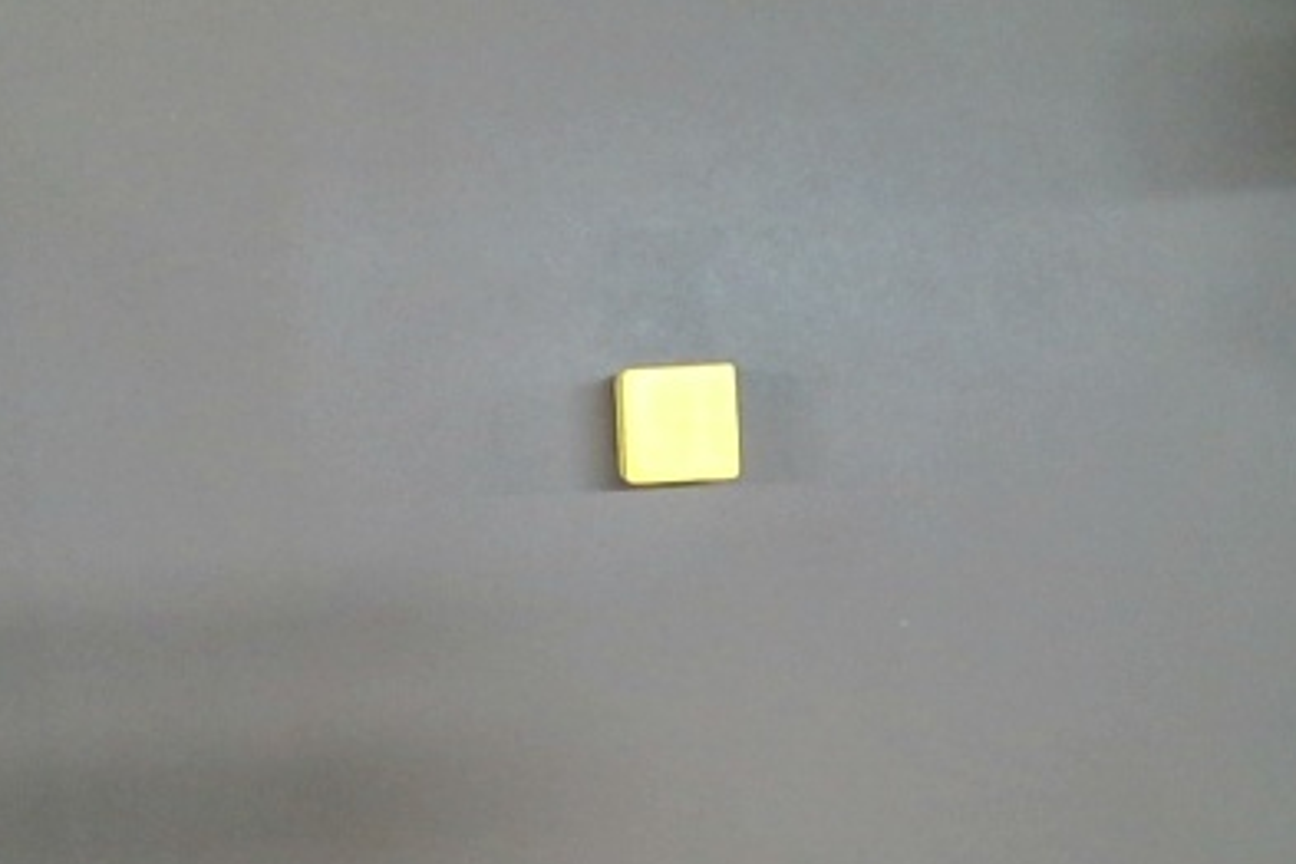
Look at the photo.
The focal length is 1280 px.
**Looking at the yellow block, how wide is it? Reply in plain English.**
roughly 0.053 m

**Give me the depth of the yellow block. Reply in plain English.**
It's 0.554 m away.

